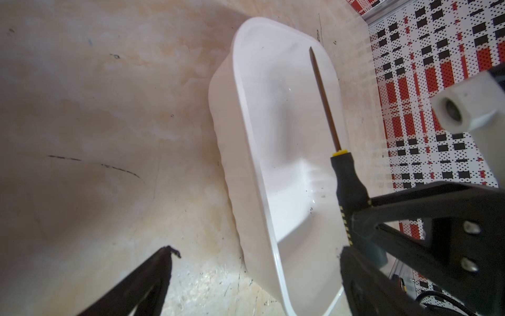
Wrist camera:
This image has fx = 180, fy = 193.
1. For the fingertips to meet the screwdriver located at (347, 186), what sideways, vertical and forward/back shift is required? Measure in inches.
3 to the right, 0 up, 2 forward
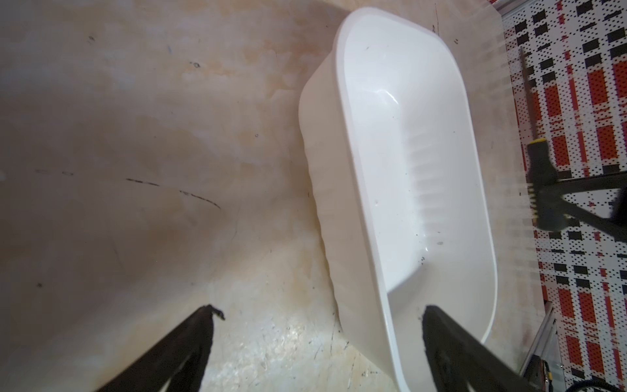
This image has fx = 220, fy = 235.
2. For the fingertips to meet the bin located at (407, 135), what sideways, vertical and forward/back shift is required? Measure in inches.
4 to the right, 1 up, 7 forward
